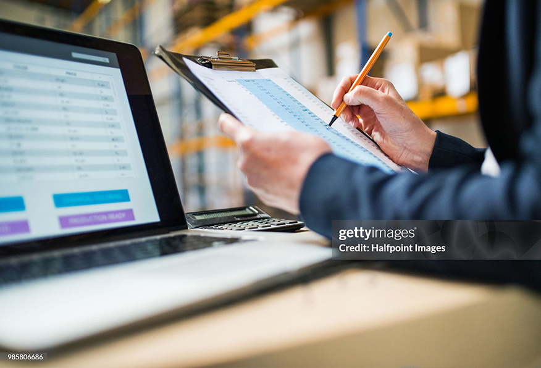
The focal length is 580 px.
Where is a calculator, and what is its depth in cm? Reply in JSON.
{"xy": [240, 220], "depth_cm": 66.3}
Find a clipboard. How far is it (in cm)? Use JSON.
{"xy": [274, 101], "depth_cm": 60.0}
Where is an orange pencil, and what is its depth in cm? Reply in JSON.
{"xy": [362, 74], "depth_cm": 67.8}
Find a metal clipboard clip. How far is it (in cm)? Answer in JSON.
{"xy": [227, 62], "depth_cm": 62.2}
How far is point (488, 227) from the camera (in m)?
0.425
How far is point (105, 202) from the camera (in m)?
0.522
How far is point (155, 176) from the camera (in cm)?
56.4
